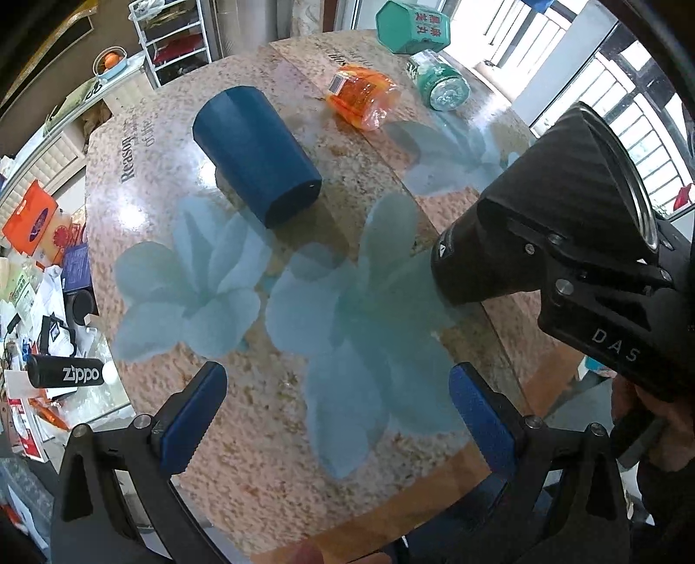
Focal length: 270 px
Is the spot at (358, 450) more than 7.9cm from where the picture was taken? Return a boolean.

True

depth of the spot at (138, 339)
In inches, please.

~7.1in.

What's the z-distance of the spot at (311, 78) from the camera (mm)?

~267mm.

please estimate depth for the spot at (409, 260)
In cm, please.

~22.4cm.

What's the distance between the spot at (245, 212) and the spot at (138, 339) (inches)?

~5.9in.

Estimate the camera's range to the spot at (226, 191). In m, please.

~0.218m.

